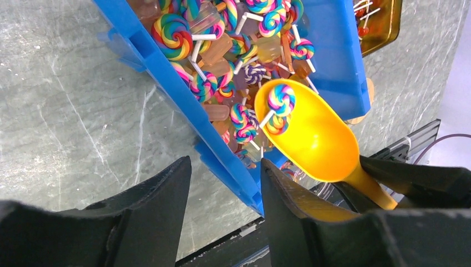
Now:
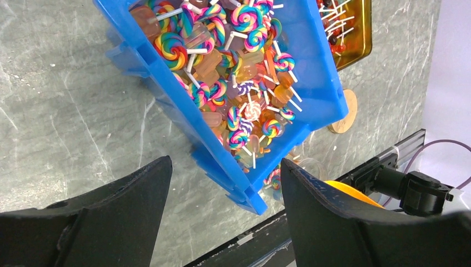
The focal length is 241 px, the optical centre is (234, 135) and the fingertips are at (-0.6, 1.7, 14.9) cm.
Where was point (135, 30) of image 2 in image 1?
[127, 15]
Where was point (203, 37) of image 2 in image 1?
[211, 20]
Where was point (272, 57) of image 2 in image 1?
[289, 43]
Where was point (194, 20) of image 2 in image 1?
[201, 0]
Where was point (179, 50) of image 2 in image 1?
[183, 36]
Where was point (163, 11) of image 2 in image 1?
out of view
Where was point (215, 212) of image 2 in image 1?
[218, 205]
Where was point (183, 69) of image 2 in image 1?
[187, 58]
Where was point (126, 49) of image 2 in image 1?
[118, 37]
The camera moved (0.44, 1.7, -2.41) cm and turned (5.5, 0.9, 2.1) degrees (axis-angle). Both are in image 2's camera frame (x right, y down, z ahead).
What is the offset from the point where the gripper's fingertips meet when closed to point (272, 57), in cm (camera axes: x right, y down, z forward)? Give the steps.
In image 1: (289, 43)
Lens distortion: small
Without the rotation = (289, 43) rotated by (-5.5, -0.9, -2.1) degrees = (281, 67)
Parallax in y = 67 - 57 = 10 px
Pixels from centre = 67 - 135 = -68 px
Depth = (focal length × move down - pixels from centre × move ahead) / parallax = (241 × 1.7 - (-68) × (-2.41)) / 10 = (409.7 - 163.88) / 10 = 245.82 / 10 = 24.6 cm
Right of the camera = (x - centre x) × depth / focal length = (272 - 234) × 24.6 / 241 = 3.9 cm
Down from the camera = (y - centre y) × depth / focal length = (57 - 135) × 24.6 / 241 = -8.0 cm
From the fingertips = (right, down, depth) - fingertips = (3.9, -8.0, 24.6) - (-0.6, 1.7, 14.9) = (4.5, -9.7, 9.7) cm
Between the fingers? no
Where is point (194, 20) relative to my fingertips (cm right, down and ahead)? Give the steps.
In image 1: (201, 0)
Lens distortion: small, but the point shifts too little to triangulate reliably
Depth by eye ≈ 17.7 cm
Right of the camera = (x - centre x) × depth / focal length = (194 - 234) × 17.7 / 241 = -2.9 cm
Down from the camera = (y - centre y) × depth / focal length = (20 - 135) × 17.7 / 241 = -8.4 cm
From the fingertips = (right, down, depth) - fingertips = (-2.9, -8.4, 17.7) - (-0.6, 1.7, 14.9) = (-2.3, -10.1, 2.8) cm
Between the fingers? no
